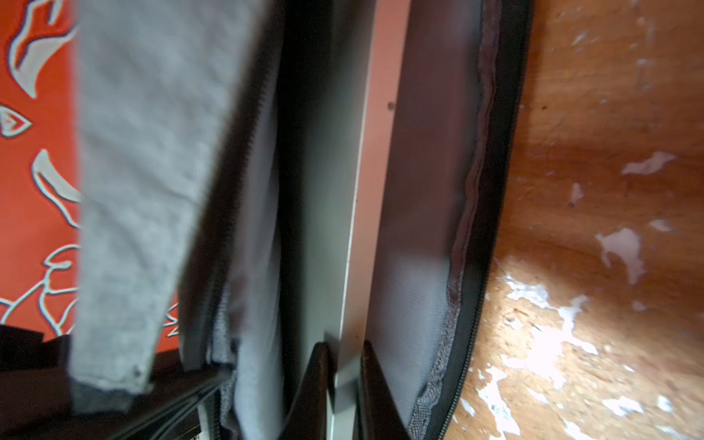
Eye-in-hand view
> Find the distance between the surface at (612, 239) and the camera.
9.4 cm.
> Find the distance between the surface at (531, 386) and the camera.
11.9 cm.
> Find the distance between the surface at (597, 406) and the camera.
10.2 cm.
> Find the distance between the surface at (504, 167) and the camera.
11.7 cm.
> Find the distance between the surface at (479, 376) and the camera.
13.7 cm.
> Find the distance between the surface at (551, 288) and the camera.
10.9 cm.
